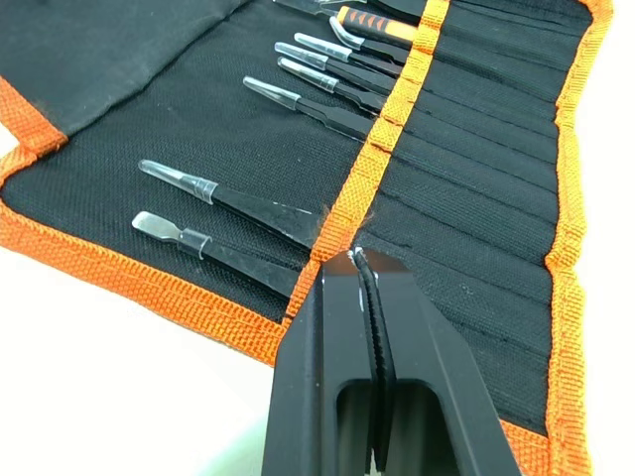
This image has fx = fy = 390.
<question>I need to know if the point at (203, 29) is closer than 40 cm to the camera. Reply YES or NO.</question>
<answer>YES</answer>
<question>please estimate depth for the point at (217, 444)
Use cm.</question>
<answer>Maybe 9.0 cm.</answer>
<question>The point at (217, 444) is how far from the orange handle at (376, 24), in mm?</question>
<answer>The distance is about 188 mm.</answer>
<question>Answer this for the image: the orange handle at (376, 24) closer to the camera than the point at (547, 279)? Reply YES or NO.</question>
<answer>NO</answer>
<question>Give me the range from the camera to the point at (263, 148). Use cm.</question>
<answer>Approximately 13.8 cm.</answer>
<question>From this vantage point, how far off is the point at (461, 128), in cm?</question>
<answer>Roughly 15.7 cm.</answer>
